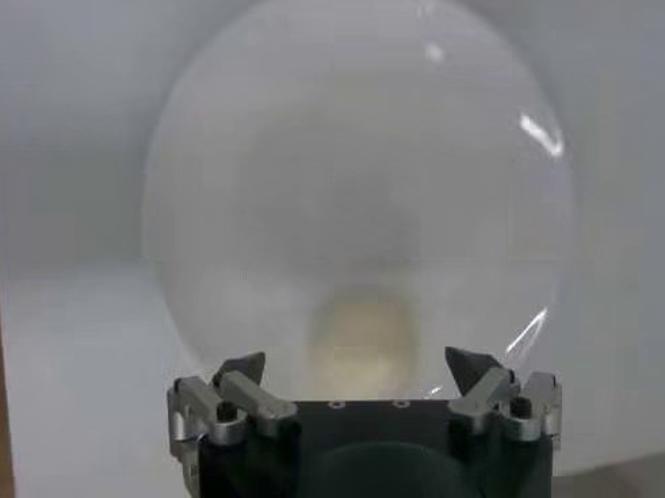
Next, the distance between the bun at pixel (360,338) and the point at (268,306). No need to be exact. Don't use digits.
Answer: Seven centimetres.
Tell me if the point at (268,306) is nearer to the camera than 50 centimetres. Answer yes or no.
Answer: Yes.
The point at (94,218) or the point at (430,242): which one is nearer the camera?
Answer: The point at (94,218).
